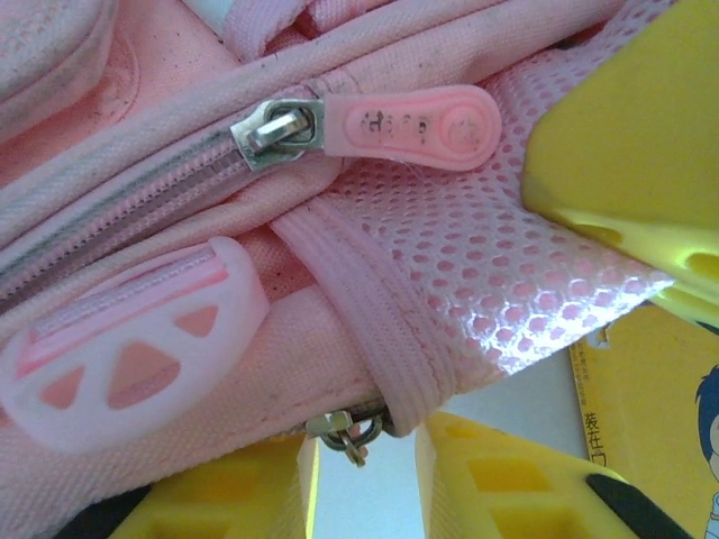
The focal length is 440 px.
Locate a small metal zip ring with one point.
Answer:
(343, 436)

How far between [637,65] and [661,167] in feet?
0.05

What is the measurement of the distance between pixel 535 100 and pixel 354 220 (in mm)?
38

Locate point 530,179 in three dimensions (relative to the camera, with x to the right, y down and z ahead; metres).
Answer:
(0.026, -0.013, 0.066)

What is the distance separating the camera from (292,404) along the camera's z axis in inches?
2.51

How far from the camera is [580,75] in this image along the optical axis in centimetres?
7.4

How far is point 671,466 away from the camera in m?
0.17

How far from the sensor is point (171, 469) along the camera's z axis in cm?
6.1

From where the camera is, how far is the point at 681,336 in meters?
0.18

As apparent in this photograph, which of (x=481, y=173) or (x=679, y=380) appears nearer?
(x=481, y=173)

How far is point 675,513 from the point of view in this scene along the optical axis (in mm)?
163

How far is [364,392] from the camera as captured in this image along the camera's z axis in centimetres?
6.5

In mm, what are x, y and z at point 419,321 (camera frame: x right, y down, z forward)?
(9, 8, 64)

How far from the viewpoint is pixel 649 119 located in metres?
0.05

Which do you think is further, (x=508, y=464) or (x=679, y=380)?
(x=679, y=380)

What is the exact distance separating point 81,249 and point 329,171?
4.3 centimetres
